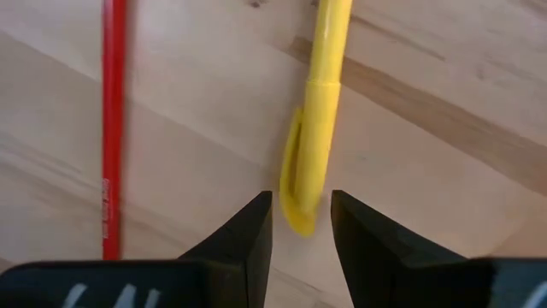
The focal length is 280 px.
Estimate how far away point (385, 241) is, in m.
0.07
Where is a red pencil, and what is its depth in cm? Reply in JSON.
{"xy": [112, 128], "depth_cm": 11.5}
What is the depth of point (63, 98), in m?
0.12
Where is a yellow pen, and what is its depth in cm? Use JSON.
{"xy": [315, 120], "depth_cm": 9.6}
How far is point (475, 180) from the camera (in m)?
0.10
